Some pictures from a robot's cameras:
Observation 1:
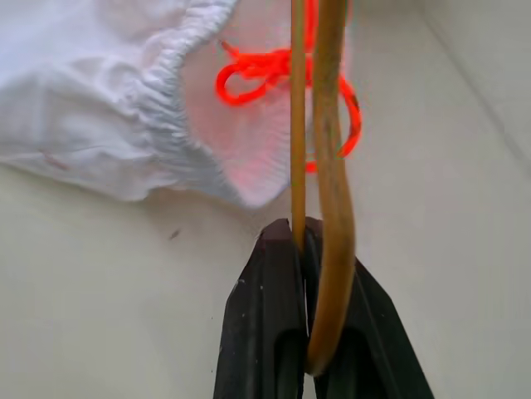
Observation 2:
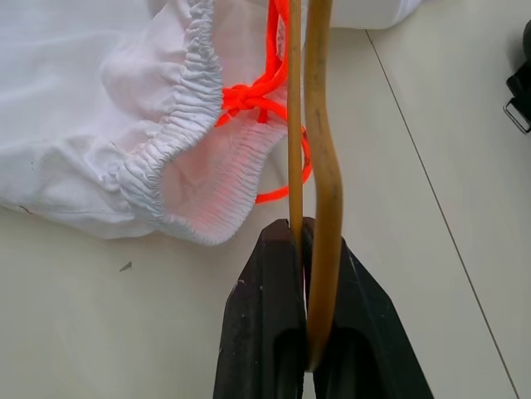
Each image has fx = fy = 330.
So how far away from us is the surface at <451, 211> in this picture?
As far as I can tell, the surface at <451, 211> is 25.7 centimetres from the camera.
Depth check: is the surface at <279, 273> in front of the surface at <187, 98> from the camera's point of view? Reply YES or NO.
YES
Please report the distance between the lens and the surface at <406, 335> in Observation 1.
The image puts the surface at <406, 335> in Observation 1 at a depth of 6.1 centimetres.
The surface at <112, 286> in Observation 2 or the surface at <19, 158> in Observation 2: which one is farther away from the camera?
Of the surface at <112, 286> in Observation 2 and the surface at <19, 158> in Observation 2, the one farther from the camera is the surface at <112, 286> in Observation 2.
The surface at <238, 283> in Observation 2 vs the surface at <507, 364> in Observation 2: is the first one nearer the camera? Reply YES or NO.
YES
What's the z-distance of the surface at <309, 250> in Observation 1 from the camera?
Measured from the camera, the surface at <309, 250> in Observation 1 is 7.3 centimetres away.
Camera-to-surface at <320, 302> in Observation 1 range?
As far as I can tell, the surface at <320, 302> in Observation 1 is 6.1 centimetres from the camera.
